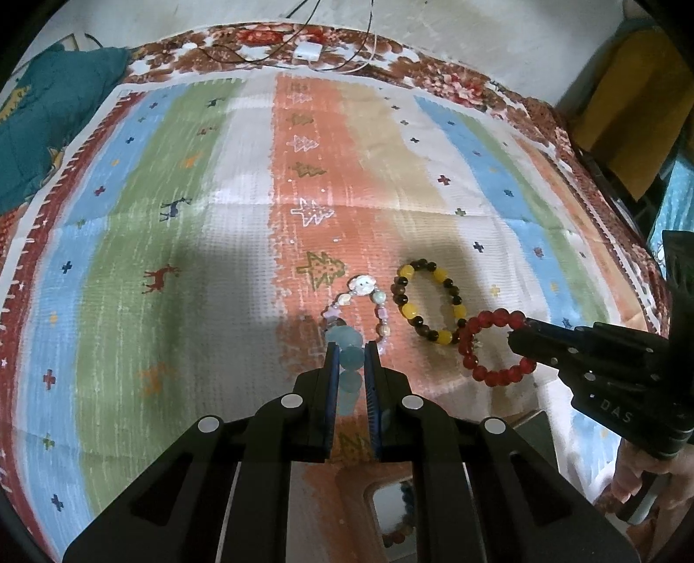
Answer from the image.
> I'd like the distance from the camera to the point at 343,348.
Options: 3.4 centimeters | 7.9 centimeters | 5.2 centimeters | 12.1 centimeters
12.1 centimeters
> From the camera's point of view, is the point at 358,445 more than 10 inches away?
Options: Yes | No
No
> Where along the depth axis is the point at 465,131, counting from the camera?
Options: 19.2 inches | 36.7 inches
19.2 inches
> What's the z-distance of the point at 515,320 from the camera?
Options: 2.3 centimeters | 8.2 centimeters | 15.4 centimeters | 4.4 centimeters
15.4 centimeters
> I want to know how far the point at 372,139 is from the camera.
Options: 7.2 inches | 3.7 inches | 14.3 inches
14.3 inches
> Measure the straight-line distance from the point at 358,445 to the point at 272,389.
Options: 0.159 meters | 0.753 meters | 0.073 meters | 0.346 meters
0.073 meters
